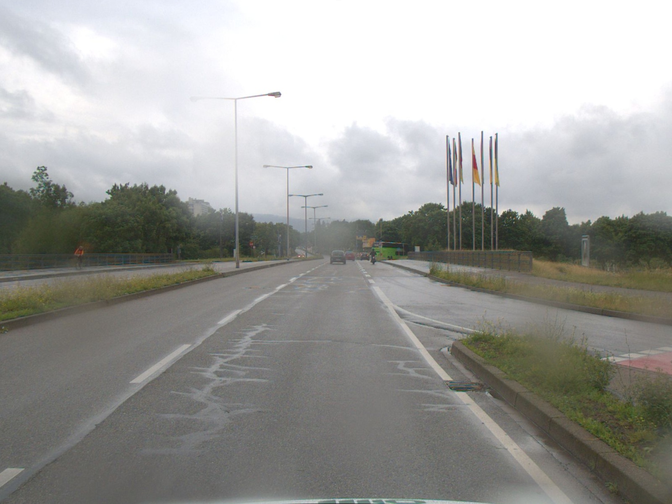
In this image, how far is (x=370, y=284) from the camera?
2779 cm

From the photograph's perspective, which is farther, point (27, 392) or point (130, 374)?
point (130, 374)

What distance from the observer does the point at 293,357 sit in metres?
9.34

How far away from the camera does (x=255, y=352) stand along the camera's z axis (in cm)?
969

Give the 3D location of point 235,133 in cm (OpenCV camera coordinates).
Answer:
(-624, -699, 4207)

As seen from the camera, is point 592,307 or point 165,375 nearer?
point 165,375

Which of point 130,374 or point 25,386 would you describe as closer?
point 25,386

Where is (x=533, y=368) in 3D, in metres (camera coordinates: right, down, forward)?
(2.24, 1.27, 7.72)

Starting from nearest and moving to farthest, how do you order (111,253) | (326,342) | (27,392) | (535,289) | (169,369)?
(27,392) → (169,369) → (326,342) → (535,289) → (111,253)

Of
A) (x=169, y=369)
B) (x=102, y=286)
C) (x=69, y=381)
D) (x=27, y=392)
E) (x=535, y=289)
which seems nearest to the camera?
(x=27, y=392)

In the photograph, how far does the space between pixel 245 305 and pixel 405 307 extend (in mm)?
4091

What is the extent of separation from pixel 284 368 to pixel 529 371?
10.1ft

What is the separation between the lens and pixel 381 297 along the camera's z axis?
20.9m

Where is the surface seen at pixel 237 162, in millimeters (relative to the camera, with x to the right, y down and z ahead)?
(-6150, -5308, 42239)

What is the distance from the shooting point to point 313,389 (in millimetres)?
7162

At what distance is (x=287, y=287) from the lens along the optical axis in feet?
82.9

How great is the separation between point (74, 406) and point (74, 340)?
4806 millimetres

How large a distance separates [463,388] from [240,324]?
20.9 ft

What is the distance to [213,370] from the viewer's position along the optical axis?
8069mm

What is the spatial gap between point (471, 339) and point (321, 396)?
4252mm

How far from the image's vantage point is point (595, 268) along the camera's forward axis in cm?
3196

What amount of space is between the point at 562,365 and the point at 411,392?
1588 mm

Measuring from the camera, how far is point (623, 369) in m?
8.74
